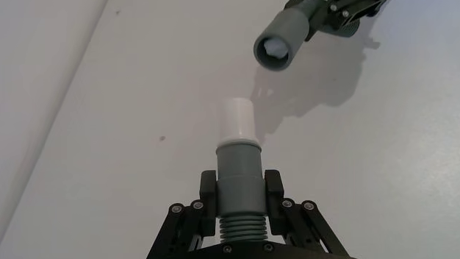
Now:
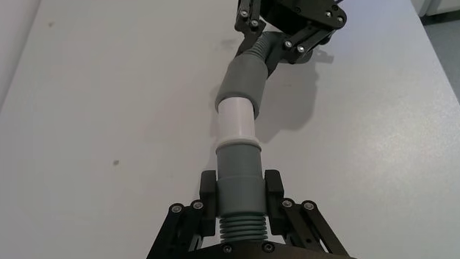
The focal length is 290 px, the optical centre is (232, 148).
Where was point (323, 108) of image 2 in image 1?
[365, 97]
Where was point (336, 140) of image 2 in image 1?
[375, 131]
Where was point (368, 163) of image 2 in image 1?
[407, 157]
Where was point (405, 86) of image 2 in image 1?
out of view
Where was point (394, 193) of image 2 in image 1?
[432, 190]
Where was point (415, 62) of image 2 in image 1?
out of view
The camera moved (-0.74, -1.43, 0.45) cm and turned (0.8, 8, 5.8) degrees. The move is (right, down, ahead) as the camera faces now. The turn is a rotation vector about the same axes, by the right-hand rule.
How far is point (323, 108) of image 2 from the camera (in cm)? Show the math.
Same point in image 1: (365, 97)
Lens distortion: small
Without the rotation = (365, 97) rotated by (-0.8, -8, -5.8) degrees = (313, 93)
Disparity in y = 93 - 108 = -15 px
Pixels from centre = 93 - 148 = -55 px
Depth = (focal length × move down - pixels from centre × move ahead) / disparity = (290 × (-1.43) - (-55) × 0.45) / (-15) = (-414.7 - (-24.75)) / (-15) = -389.95 / (-15) = 26.0 cm
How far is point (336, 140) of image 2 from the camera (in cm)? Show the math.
Same point in image 1: (375, 131)
Lens distortion: small
Without the rotation = (375, 131) rotated by (-0.8, -8, -5.8) degrees = (326, 124)
Disparity in y = 124 - 140 = -16 px
Pixels from centre = 124 - 148 = -24 px
Depth = (focal length × move down - pixels from centre × move ahead) / disparity = (290 × (-1.43) - (-24) × 0.45) / (-16) = (-414.7 - (-10.8)) / (-16) = -403.9 / (-16) = 25.2 cm
